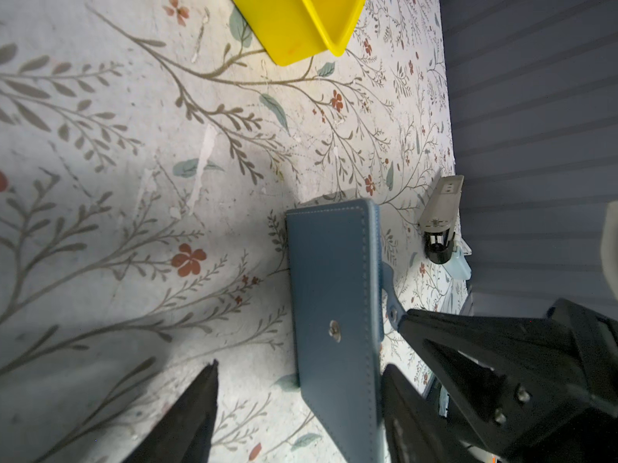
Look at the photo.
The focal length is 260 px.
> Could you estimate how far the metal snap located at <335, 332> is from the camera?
11.6 centimeters.
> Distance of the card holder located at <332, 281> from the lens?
11.5 centimeters.
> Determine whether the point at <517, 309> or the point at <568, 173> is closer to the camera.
The point at <568, 173>.
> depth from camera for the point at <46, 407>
7.4 centimeters.
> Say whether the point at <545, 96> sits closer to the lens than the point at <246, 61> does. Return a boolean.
False
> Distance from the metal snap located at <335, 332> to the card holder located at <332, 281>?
2.2 centimeters.
